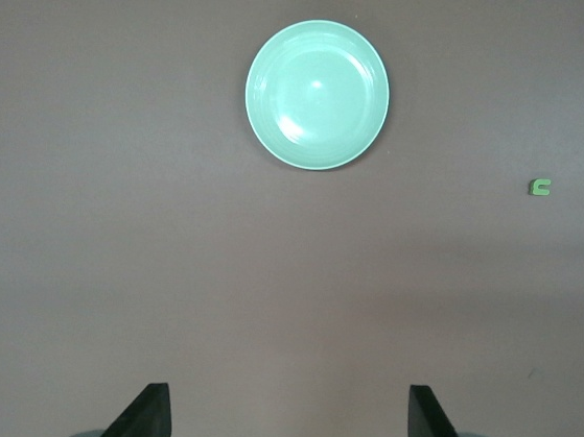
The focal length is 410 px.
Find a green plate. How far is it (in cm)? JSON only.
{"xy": [317, 82], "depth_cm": 57.7}
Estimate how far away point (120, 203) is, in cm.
62.2
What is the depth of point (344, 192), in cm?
60.4
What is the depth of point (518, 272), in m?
0.613
